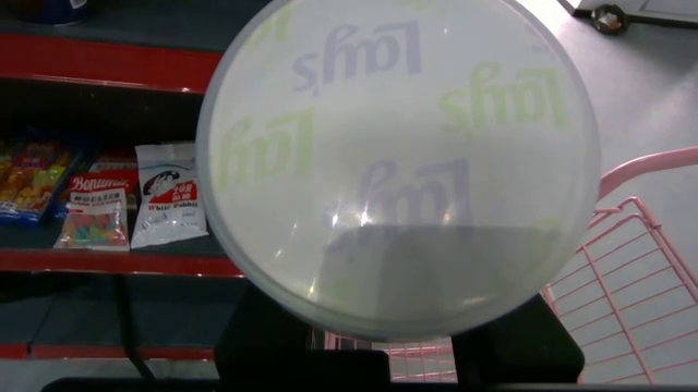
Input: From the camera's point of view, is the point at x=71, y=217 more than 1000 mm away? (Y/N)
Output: N
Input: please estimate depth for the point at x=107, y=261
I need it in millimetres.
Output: Its depth is about 655 mm.
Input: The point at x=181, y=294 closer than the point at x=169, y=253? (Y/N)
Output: N
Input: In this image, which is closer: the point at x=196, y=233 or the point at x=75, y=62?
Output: The point at x=75, y=62 sits closer.
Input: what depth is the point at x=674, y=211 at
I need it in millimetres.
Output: Somewhere near 1730 mm.
